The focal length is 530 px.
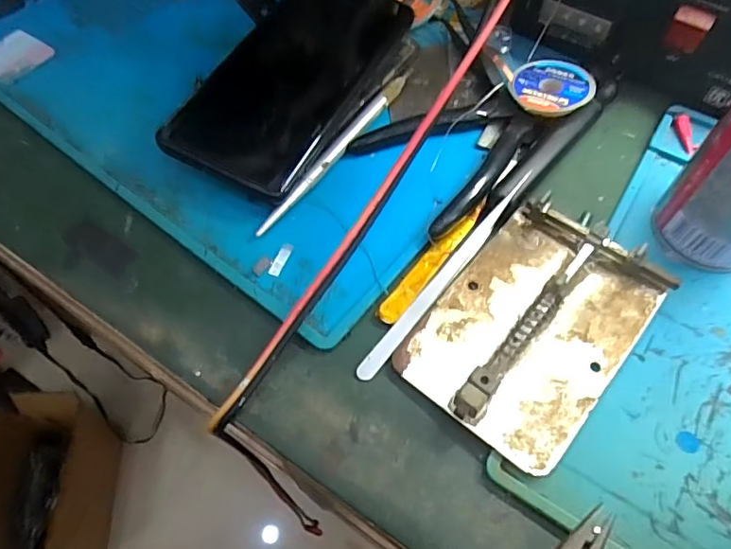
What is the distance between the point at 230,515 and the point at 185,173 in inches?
35.43

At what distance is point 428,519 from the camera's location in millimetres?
202

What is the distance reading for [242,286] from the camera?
0.26 metres

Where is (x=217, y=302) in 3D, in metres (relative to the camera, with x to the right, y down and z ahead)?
(-0.070, 0.013, 0.251)

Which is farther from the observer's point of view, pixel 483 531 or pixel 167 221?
pixel 167 221

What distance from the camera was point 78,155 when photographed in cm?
29.4

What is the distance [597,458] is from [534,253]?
9.8cm

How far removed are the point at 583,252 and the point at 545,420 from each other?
0.272 feet

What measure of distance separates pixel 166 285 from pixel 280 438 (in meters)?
0.09

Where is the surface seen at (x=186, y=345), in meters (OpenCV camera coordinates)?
(-0.081, 0.032, 0.241)

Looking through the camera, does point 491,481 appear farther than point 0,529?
No

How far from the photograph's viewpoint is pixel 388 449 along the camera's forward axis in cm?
21.7

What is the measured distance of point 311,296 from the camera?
0.23 meters

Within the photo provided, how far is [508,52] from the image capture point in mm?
328

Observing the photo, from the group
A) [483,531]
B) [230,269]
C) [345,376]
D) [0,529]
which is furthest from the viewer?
[0,529]

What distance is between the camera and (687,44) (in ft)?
0.94

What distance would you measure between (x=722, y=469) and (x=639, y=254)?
94mm

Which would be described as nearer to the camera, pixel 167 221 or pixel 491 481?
pixel 491 481

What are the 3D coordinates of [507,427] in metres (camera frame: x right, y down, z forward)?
(0.058, 0.063, 0.217)

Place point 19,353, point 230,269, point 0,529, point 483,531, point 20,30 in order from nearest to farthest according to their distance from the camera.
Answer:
1. point 483,531
2. point 230,269
3. point 20,30
4. point 0,529
5. point 19,353

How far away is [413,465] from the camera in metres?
0.21

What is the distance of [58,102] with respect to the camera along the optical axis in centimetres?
31.5

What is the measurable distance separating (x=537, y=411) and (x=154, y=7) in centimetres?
34.5
